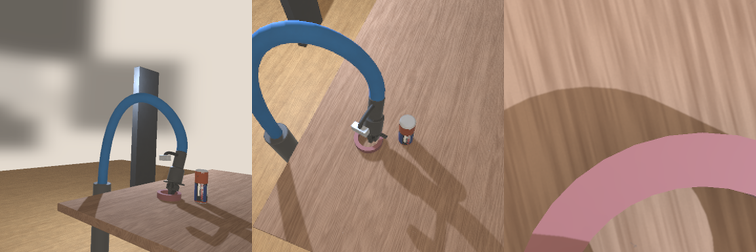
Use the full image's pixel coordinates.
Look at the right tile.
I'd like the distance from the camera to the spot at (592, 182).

139 millimeters

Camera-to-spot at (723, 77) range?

164 millimeters

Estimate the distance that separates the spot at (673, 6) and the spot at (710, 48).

17 millimeters

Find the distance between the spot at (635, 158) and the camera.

139 millimeters

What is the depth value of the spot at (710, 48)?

164 millimeters

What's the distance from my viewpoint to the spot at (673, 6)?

165 millimeters

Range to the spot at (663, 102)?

164 millimeters

